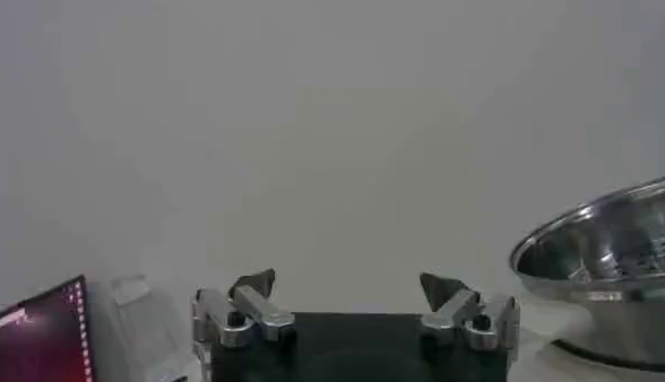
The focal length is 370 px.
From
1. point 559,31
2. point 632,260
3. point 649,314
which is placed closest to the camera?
point 649,314

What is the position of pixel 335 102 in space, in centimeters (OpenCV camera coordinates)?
(0.5, -15.7, 65.6)

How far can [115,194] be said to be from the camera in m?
0.70

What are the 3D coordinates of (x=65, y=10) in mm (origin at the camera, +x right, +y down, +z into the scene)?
(-482, -325, 660)

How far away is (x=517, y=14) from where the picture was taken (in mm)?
648

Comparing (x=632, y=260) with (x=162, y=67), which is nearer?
(x=632, y=260)

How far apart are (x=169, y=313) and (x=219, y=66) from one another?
47.7 centimetres

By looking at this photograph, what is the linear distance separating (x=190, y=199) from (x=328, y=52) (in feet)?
1.20

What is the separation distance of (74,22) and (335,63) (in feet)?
1.57

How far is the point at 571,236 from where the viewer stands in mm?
483

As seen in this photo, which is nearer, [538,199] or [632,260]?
[632,260]

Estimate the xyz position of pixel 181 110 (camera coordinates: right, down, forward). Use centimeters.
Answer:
(-27.4, -14.7, 67.1)

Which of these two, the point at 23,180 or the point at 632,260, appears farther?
the point at 23,180

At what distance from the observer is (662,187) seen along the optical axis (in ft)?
1.51

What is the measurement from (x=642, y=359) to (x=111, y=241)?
795 mm

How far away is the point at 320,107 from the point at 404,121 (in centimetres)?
14.9

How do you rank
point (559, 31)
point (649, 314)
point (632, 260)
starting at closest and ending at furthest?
point (649, 314) → point (632, 260) → point (559, 31)

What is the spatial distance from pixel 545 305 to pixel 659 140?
0.51m

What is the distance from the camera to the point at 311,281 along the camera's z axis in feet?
2.26

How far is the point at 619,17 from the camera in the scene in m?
0.64

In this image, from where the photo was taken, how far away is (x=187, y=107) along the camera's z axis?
2.197 ft

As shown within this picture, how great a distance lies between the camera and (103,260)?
724 mm

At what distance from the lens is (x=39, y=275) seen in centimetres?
74.2
